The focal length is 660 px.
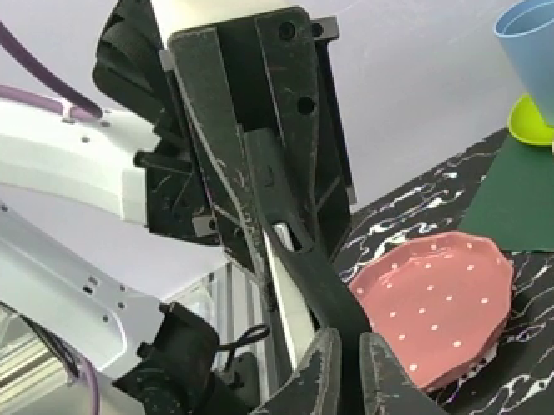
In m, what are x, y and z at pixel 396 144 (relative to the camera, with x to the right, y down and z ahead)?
(0.155, -0.081, 0.840)

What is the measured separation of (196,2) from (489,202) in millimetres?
480

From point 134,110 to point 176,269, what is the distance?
1.779 ft

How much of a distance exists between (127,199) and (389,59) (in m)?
0.46

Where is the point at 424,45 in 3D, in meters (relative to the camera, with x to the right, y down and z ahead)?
(0.177, -0.193, 0.782)

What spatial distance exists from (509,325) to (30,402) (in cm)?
68.4

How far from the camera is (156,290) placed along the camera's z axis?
93.2 centimetres

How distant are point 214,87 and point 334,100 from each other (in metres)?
0.06

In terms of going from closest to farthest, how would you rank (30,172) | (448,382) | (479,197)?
(30,172) < (448,382) < (479,197)

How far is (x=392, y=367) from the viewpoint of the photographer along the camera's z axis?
115 millimetres

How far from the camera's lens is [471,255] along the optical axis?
621mm

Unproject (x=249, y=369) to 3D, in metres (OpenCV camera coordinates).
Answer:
(-0.029, 0.172, 0.693)

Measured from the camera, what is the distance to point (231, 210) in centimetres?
28.2

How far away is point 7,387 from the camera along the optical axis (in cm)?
100.7

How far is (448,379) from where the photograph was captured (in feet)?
1.71

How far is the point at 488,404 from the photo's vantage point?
494 millimetres

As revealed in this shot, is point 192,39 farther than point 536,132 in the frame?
No

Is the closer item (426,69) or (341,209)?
(341,209)

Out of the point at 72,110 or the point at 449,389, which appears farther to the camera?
the point at 449,389

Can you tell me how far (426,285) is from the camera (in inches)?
24.86

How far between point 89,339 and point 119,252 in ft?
1.21

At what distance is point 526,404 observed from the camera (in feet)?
1.55

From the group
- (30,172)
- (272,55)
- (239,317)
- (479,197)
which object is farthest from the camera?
(239,317)
